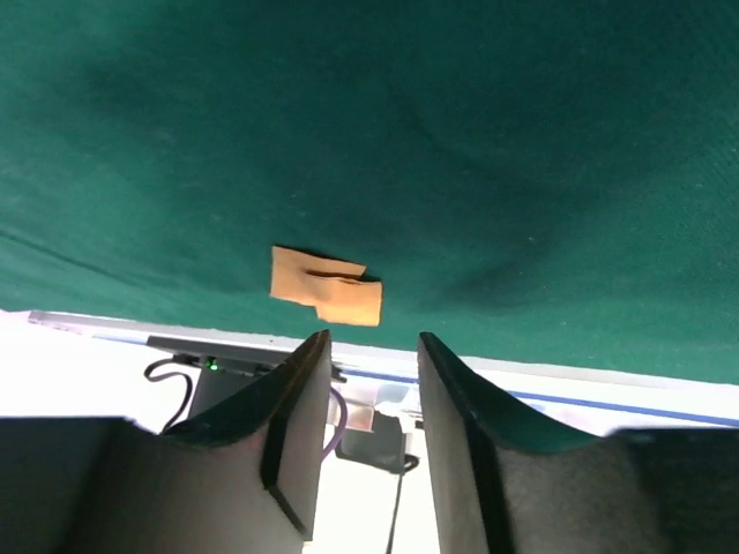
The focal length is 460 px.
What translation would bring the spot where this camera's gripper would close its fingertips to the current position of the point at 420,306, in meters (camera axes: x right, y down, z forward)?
(0.015, -0.011, 0.001)

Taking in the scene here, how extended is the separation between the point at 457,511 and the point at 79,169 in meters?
0.102

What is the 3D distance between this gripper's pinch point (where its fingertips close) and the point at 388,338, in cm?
6.1

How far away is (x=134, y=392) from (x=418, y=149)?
26.83 inches

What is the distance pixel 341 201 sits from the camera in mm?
89

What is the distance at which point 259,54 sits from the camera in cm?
5.5

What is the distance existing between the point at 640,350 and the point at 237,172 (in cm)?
13.8

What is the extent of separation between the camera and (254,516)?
2.45 inches

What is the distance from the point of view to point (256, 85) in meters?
0.061

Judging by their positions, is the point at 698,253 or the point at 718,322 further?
the point at 718,322

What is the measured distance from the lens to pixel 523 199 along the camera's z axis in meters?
0.075

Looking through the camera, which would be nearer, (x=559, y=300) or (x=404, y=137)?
(x=404, y=137)

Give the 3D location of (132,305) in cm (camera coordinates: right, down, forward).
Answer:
(-15.2, 1.3, 27.8)

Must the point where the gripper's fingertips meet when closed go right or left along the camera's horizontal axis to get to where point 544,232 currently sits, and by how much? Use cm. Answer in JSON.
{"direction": "right", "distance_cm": 3.2}

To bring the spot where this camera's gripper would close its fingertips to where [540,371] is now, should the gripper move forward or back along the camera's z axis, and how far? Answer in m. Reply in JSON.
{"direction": "forward", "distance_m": 0.089}

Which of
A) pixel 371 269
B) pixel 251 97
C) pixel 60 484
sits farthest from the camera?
pixel 371 269

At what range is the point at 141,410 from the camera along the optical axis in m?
0.637

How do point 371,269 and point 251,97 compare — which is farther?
point 371,269

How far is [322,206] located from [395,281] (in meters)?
0.043

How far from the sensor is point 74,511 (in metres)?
0.030

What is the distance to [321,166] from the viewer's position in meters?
0.078

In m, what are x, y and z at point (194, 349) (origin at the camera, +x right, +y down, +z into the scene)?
(-0.162, 0.057, 0.399)

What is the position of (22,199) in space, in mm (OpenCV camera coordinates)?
(-98, -23, 123)

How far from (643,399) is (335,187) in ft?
0.821

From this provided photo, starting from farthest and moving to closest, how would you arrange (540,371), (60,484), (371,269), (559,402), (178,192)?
(559,402) → (540,371) → (371,269) → (178,192) → (60,484)

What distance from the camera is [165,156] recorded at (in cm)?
8.4

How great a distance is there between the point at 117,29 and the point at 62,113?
3.1 cm
